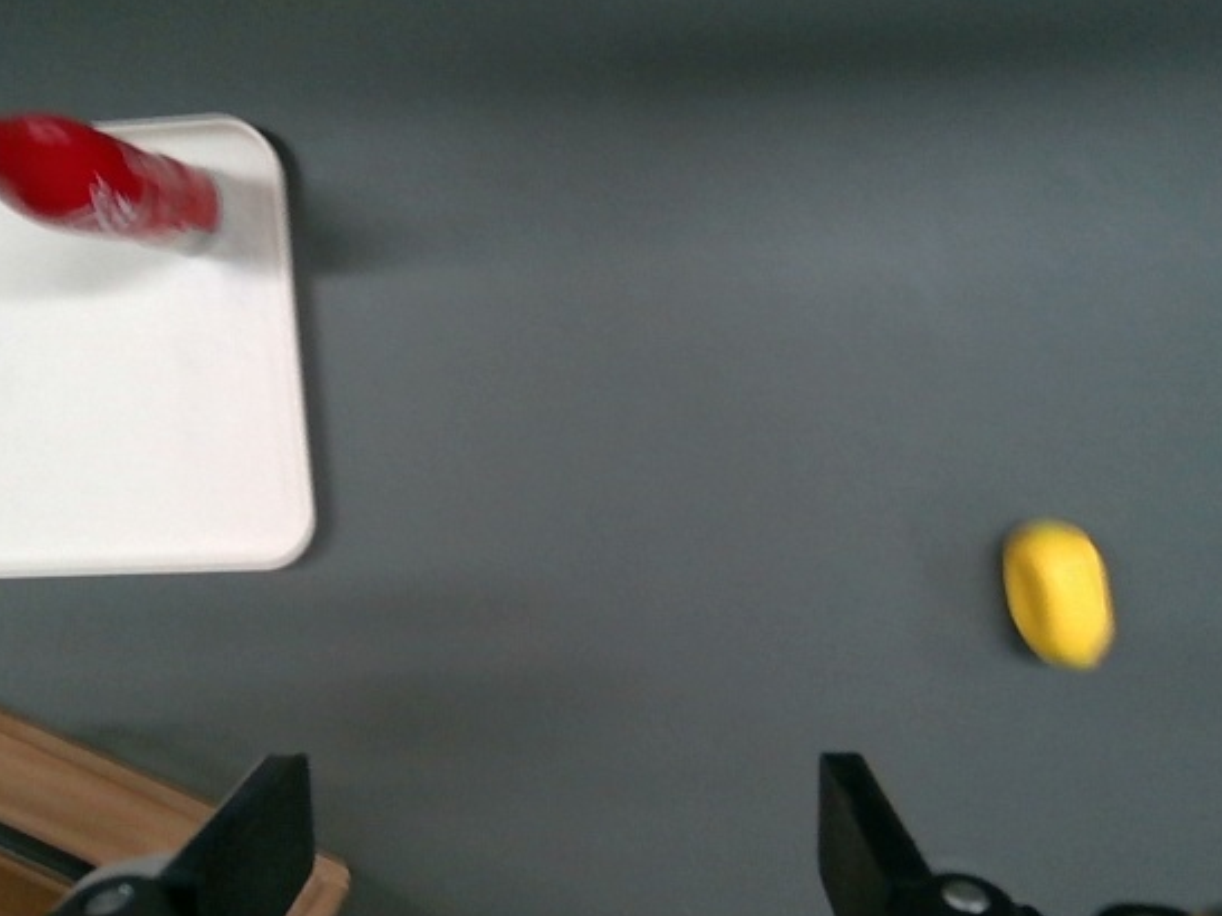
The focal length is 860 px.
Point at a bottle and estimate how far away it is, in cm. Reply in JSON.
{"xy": [74, 173], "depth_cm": 37.8}
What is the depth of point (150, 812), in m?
0.513
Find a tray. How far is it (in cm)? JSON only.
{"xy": [88, 416], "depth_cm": 51.8}
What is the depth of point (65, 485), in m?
0.524
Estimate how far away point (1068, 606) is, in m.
0.468
